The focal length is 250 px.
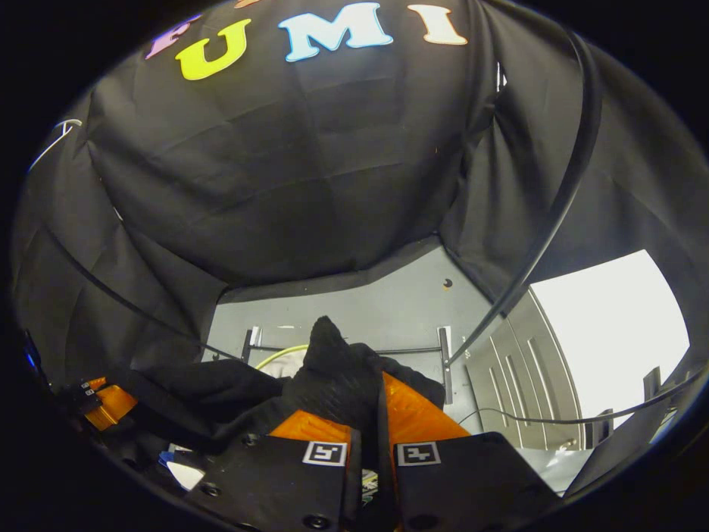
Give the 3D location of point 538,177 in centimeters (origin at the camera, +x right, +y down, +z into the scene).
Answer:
(61.8, -35.3, 60.2)

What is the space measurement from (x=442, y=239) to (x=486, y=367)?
77.7 cm

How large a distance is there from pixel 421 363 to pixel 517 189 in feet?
2.758

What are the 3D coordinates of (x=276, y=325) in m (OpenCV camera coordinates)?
(-0.366, 0.311, 1.064)

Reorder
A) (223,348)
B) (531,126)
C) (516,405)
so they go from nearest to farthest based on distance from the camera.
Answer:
1. (516,405)
2. (531,126)
3. (223,348)

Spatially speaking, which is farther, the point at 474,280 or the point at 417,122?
the point at 474,280

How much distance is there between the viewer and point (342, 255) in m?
1.130

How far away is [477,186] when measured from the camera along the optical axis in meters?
0.882

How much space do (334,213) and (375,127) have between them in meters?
0.406

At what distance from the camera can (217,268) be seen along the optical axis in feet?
3.412

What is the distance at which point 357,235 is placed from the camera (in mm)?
1046

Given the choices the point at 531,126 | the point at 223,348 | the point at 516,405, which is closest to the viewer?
the point at 516,405

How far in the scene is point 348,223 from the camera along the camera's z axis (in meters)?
0.986

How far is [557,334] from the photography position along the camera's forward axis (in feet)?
0.915

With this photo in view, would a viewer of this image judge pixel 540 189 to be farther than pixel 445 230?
No

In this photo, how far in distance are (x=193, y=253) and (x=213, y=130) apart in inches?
24.58

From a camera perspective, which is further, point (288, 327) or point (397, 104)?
point (288, 327)

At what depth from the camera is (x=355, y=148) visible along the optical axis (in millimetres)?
749

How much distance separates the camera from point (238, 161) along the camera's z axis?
0.703 metres

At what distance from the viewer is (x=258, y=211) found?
871 millimetres

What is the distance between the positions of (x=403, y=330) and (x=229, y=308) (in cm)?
91.1

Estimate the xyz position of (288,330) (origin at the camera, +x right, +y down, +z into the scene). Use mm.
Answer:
(-303, 325, 1038)

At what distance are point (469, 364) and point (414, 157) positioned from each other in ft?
2.823
